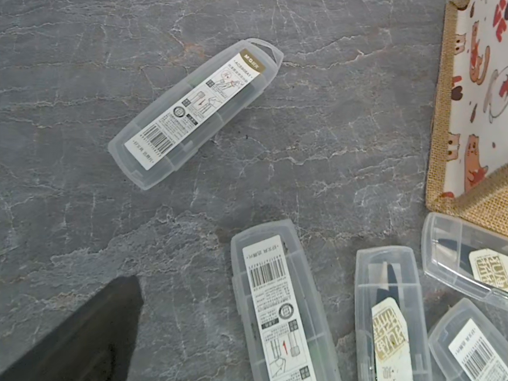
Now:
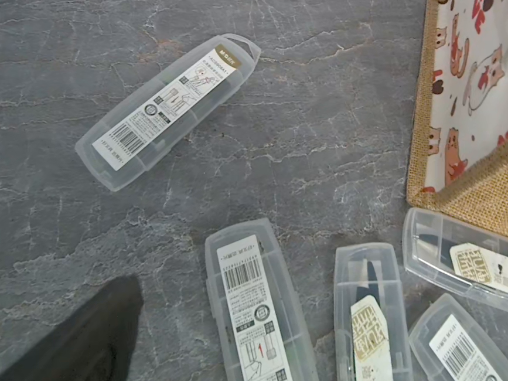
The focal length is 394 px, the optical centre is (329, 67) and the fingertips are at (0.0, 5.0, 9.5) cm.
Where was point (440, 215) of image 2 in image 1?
[459, 221]
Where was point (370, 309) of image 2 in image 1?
[390, 311]
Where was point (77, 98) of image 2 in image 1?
[109, 99]
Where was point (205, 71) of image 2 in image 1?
[231, 75]
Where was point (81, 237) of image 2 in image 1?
[113, 233]
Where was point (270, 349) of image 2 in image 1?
[294, 346]
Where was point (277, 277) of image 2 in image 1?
[300, 277]
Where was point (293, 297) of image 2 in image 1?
[316, 297]
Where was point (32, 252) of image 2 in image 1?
[68, 246]
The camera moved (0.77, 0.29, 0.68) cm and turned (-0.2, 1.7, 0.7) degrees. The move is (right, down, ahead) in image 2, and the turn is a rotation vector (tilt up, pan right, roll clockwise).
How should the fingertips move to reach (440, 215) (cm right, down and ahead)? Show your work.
Same point in image 1: (459, 221)
Lens distortion: small
With the camera's turn undone = (459, 221) rotated by (0.2, -1.7, -0.7) degrees = (448, 216)
Shift in x = 448 - 440 = 8 px, too small to triangulate
Depth ~ 28.8 cm
Right of the camera ~ 8.1 cm
Down from the camera ~ 10.2 cm
Offset = (right, down, depth) - fingertips = (8.1, 10.2, 28.8) - (0.0, 5.0, 9.5) = (8.1, 5.2, 19.3) cm
Would the fingertips close on that exact spot? no
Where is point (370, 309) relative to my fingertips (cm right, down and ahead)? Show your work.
Same point in image 1: (390, 311)
Lens distortion: small
With the camera's turn undone = (390, 311) rotated by (0.2, -1.7, -0.7) degrees = (381, 307)
Shift in x = 381 - 370 = 11 px
Pixels from centre = 381 - 329 = 52 px
Depth = (focal length * move right - pixels from centre * move ahead) / shift = (394 * 0.77 - 52 * 0.68) / 11 = (303.38 - 35.36) / 11 = 268.02 / 11 = 24.4 cm
Right of the camera ~ 2.5 cm
Down from the camera ~ 14.0 cm
Offset = (right, down, depth) - fingertips = (2.5, 14.0, 24.4) - (0.0, 5.0, 9.5) = (2.5, 9.0, 14.9) cm
Would the fingertips close on that exact spot? no
